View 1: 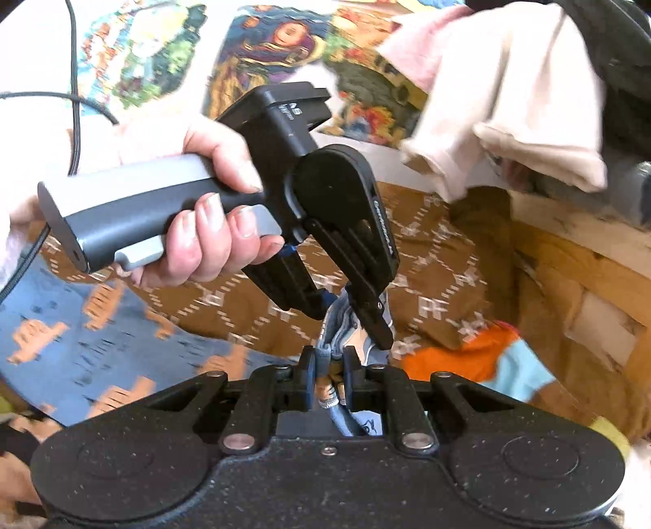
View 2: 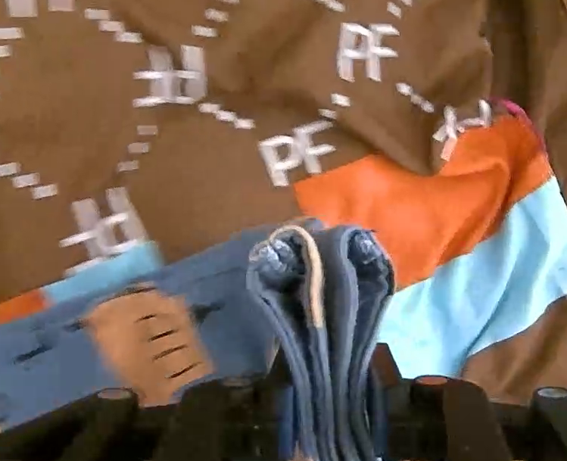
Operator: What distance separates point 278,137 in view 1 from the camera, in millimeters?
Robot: Point 278,137 in view 1 is at a depth of 140 mm.
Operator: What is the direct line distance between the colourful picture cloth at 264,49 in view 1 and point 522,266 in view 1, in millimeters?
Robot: The estimated distance from point 522,266 in view 1 to the colourful picture cloth at 264,49 in view 1 is 727 mm.
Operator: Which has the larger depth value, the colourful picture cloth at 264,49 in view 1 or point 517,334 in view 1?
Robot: Of the two, the colourful picture cloth at 264,49 in view 1 and point 517,334 in view 1, the farther is the colourful picture cloth at 264,49 in view 1.
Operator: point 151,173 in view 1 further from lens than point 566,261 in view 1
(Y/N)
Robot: N.
